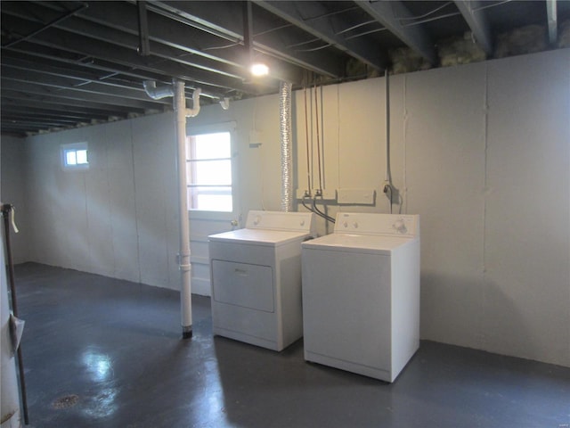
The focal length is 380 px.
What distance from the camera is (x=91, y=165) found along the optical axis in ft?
17.9

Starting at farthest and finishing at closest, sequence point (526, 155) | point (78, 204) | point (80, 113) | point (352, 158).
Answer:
1. point (78, 204)
2. point (80, 113)
3. point (352, 158)
4. point (526, 155)

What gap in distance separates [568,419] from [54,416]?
113 inches

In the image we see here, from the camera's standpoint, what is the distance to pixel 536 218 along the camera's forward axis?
2600mm

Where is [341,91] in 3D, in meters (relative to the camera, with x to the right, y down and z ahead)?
(0.49, -1.06, 3.30)

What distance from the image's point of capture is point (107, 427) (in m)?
2.10

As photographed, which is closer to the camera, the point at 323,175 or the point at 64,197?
the point at 323,175

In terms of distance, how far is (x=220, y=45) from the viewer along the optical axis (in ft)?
8.72

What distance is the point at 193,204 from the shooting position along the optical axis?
4.51m

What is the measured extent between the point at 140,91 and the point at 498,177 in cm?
328

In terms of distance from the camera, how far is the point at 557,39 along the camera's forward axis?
252 centimetres

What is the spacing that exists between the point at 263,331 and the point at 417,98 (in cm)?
218

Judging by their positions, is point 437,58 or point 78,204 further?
point 78,204

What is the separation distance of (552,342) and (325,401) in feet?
5.40

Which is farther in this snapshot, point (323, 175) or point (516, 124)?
point (323, 175)

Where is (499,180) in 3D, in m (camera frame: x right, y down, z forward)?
(1.52, -0.24, 2.71)

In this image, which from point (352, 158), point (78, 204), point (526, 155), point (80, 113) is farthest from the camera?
point (78, 204)

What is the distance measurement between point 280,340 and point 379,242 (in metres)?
1.08

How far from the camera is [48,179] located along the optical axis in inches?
244

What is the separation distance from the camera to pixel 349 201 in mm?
3320

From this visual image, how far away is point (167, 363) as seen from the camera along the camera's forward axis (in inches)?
111

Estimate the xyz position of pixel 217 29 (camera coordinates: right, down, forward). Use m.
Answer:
(-0.40, -1.09, 2.27)

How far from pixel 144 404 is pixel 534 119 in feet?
10.2
